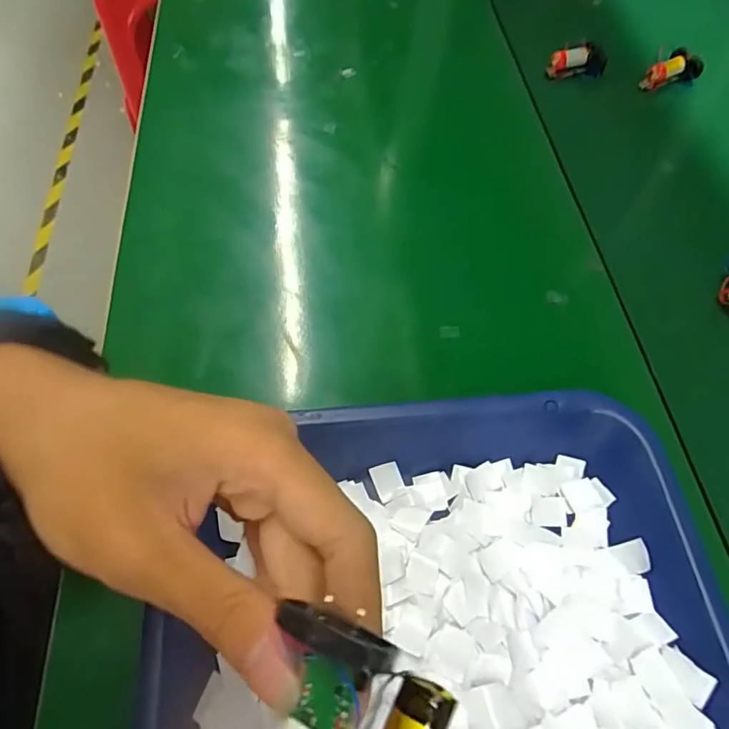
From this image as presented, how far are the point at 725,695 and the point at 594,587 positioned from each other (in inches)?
2.36

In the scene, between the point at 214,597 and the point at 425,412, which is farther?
the point at 425,412

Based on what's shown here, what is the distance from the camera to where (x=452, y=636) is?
0.775 feet

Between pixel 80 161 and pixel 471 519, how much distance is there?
1.941m

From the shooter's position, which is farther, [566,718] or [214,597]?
[566,718]

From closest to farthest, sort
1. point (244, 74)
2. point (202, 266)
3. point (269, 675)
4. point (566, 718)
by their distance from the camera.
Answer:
1. point (269, 675)
2. point (566, 718)
3. point (202, 266)
4. point (244, 74)

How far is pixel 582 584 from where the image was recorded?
25.3 cm

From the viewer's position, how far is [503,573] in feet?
0.834

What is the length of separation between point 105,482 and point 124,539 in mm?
16

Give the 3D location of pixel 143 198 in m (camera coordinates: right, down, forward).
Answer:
(-0.160, -0.121, 0.375)

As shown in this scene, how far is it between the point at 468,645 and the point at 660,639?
87 millimetres

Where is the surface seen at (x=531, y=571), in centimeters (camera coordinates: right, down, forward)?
(8.2, 10.2, 25.5)

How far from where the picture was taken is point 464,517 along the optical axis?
27.0 centimetres

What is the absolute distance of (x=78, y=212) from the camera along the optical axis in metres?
1.817

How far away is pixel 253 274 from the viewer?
0.357 meters

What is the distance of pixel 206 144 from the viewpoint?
0.411m

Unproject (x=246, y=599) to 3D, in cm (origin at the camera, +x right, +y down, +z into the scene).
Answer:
(-3.3, 6.6, 14.5)

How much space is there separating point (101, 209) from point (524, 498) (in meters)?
1.954

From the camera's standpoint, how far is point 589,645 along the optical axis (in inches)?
9.38

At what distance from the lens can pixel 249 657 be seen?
0.457 feet

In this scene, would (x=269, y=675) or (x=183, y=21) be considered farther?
(x=183, y=21)

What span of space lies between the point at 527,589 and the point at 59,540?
0.667 feet

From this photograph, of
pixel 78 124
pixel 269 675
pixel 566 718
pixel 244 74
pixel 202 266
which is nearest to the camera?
pixel 269 675
